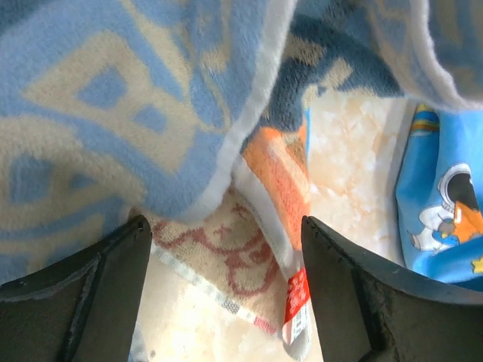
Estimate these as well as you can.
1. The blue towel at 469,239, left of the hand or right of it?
right
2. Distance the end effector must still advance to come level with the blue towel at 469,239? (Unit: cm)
2.6
